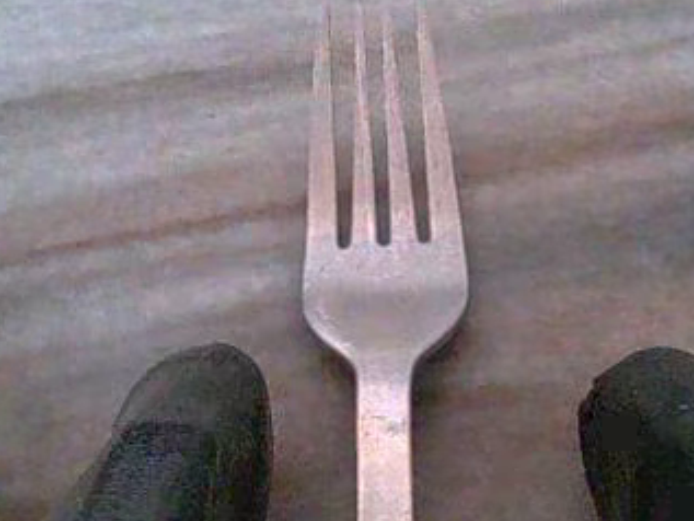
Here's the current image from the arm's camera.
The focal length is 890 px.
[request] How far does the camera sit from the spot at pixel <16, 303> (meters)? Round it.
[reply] 0.12m
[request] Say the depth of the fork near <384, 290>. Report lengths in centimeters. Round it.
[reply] 12cm
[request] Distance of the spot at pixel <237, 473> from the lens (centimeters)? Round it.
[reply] 9cm
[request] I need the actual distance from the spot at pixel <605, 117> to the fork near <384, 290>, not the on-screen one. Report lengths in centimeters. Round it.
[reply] 5cm
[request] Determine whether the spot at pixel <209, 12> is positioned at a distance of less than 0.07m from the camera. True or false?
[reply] false
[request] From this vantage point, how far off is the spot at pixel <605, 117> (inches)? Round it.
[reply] 5in
